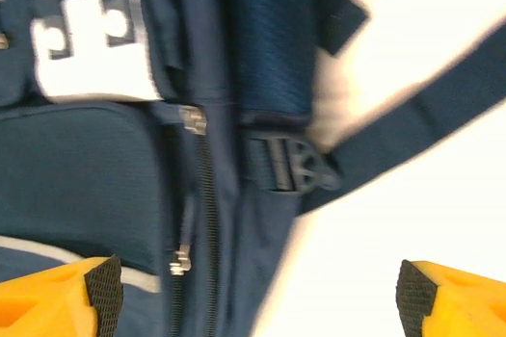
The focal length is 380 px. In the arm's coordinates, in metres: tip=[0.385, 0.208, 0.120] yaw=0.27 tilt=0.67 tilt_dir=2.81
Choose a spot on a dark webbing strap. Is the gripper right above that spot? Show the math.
Dark webbing strap: at (430, 117)
Spot straight below the gripper: (379, 193)
Gap right in the image ≈ 0.022 m
Gap up in the image ≈ 0.037 m
Image right, in the arm's axes = (cos(yaw), sin(yaw)) = (cos(0.27), sin(0.27)) = (0.964, 0.267)
Image up, in the arm's axes = (-sin(yaw), cos(yaw)) = (-0.267, 0.964)
Move = gap right * image right + gap up * image up = 0.022 * (0.964, 0.267) + 0.037 * (-0.267, 0.964) = (0.011, 0.042) m
Goal = tip + move = (0.385, 0.208) + (0.011, 0.042) = (0.396, 0.250) m
Length of the move = sqrt(0.011^2 + 0.042^2) = 0.043 m
Lined up (within 0.02 m)? 0.043 >= 0.02, so no
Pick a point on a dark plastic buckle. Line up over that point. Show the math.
Dark plastic buckle: at (290, 165)
Spot straight below the gripper: (379, 193)
Gap right in the image ≈ -0.031 m
Gap up in the image ≈ 0.015 m
Image right, in the arm's axes = (cos(yaw), sin(yaw)) = (cos(0.27), sin(0.27)) = (0.964, 0.267)
Image up, in the arm's axes = (-sin(yaw), cos(yaw)) = (-0.267, 0.964)
Move = gap right * image right + gap up * image up = -0.031 * (0.964, 0.267) + 0.015 * (-0.267, 0.964) = (-0.034, 0.006) m
Goal = tip + move = (0.385, 0.208) + (-0.034, 0.006) = (0.351, 0.214) m
Length of the move = sqrt((-0.034)^2 + 0.006^2) = 0.035 m
Lined up already (within 0.02 m)? 0.035 >= 0.02, so no
